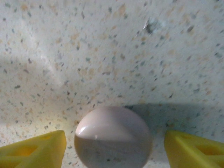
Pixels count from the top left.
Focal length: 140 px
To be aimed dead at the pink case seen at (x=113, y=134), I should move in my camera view up.
